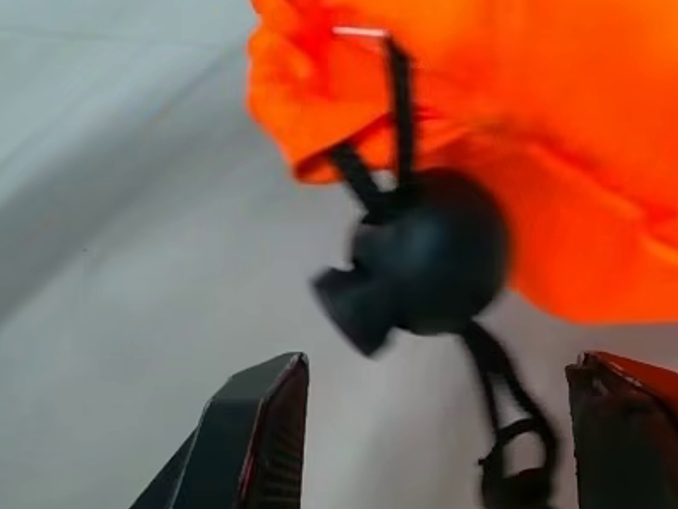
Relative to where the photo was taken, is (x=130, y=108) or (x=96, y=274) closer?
(x=96, y=274)

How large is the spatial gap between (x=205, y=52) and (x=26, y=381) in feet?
0.65

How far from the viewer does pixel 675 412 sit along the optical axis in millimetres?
70

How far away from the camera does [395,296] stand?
0.10 meters

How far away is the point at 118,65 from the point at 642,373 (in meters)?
0.36

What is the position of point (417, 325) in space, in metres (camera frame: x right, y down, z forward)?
(0.012, 0.011, 0.101)

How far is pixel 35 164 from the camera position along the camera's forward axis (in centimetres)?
33.2

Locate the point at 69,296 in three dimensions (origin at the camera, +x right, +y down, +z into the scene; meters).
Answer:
(-0.098, 0.016, 0.250)

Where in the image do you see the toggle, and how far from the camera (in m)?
(424, 255), 0.096 m

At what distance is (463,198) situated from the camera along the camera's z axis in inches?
3.87

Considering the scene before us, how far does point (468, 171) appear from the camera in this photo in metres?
0.11

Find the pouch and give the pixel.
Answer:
[641,94]

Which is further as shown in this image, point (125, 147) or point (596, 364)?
point (125, 147)

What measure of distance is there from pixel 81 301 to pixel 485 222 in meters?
0.19

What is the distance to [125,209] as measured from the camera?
0.28 m

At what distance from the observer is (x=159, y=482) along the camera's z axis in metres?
0.07

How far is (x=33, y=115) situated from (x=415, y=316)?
0.33 meters

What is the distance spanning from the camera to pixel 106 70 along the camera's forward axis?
1.248 feet

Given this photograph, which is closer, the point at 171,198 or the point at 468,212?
the point at 468,212
